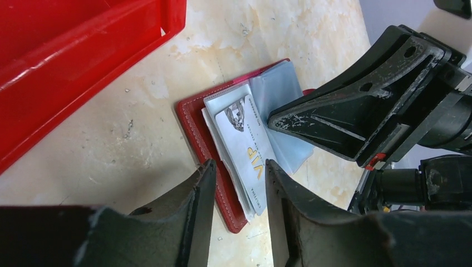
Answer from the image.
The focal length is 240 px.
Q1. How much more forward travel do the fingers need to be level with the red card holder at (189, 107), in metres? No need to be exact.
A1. About 0.04 m.

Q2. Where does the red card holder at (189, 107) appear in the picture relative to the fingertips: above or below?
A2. The red card holder at (189, 107) appears above the fingertips in the picture.

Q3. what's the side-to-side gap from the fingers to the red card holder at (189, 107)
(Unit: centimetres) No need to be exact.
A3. 3 cm to the left or so.

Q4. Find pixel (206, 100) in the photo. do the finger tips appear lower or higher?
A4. In the photo, the finger tips appear lower than pixel (206, 100).

